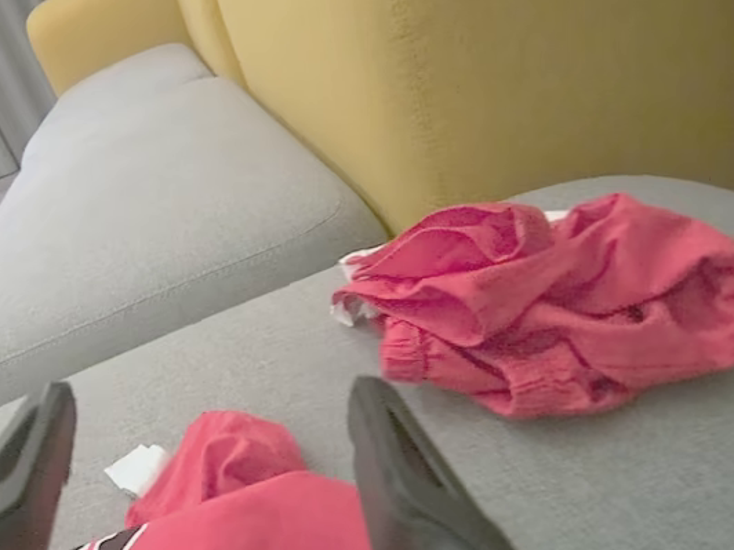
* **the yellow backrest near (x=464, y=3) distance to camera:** 57.7 cm
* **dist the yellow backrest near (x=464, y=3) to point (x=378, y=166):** 17.6 cm
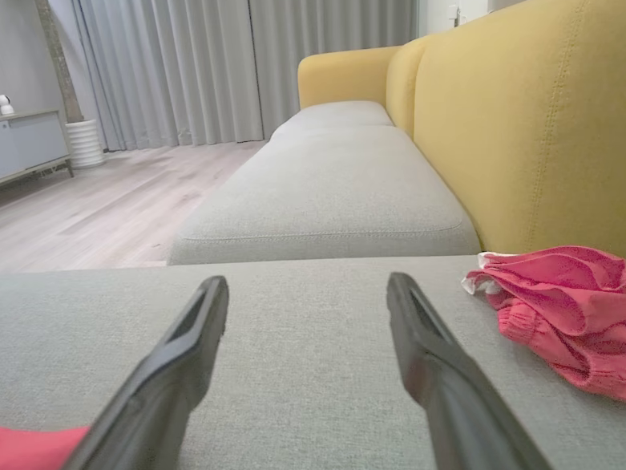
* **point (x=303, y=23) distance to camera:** 353.0 cm
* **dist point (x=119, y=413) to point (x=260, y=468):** 18.5 cm
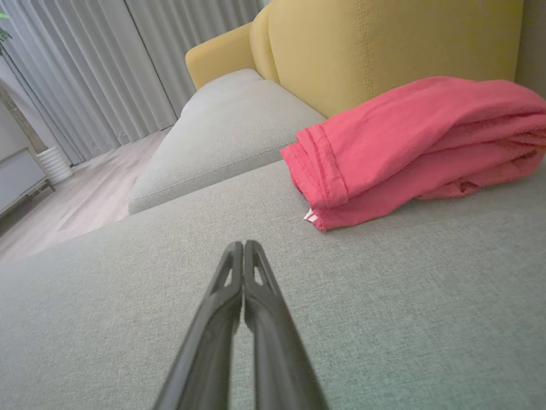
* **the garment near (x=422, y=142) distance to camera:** 23.8 cm
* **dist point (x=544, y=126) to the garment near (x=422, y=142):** 8.3 cm
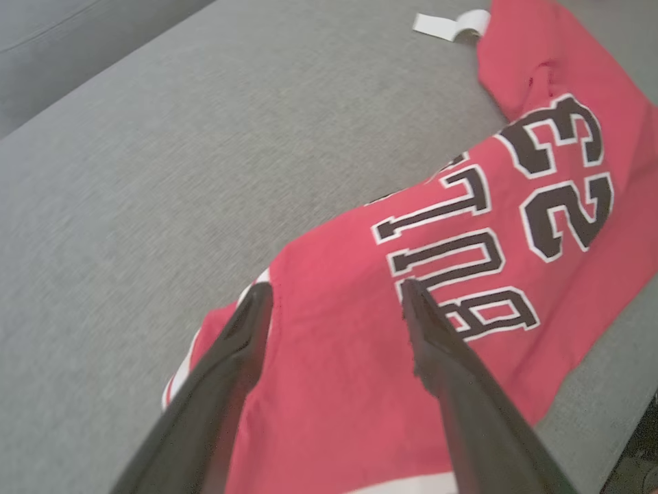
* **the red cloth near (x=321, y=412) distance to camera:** 16.8 cm
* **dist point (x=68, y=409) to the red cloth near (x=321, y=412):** 13.7 cm
